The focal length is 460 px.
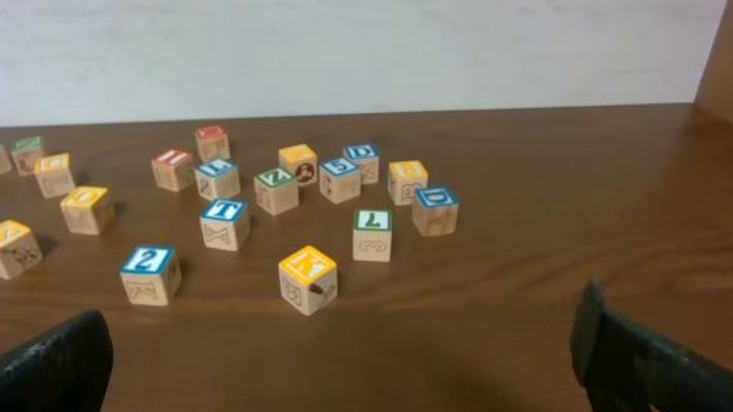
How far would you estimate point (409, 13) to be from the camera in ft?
1.83

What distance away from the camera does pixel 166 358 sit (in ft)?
0.94

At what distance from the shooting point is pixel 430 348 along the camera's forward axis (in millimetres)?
301

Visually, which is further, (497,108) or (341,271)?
(497,108)

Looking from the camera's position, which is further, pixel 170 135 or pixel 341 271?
pixel 170 135

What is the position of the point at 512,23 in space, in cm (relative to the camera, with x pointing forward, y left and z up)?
(58.2, -18.5, 23.2)

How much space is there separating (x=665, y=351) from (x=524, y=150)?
48.9 cm

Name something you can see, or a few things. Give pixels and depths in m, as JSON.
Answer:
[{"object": "pale wall", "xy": [313, 17], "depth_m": 0.546}]

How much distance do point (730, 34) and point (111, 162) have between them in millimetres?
785

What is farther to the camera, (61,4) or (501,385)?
(61,4)

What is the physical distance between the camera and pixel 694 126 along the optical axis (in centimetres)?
60.2

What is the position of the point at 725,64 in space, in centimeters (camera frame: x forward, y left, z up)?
(62.1, -47.2, 18.7)

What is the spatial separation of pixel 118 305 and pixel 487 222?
30.7cm

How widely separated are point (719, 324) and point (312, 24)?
0.48m

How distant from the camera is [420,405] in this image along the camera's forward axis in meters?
0.27

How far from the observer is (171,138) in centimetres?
54.7

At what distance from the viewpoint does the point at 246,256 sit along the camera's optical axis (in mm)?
370

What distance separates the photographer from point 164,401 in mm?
263
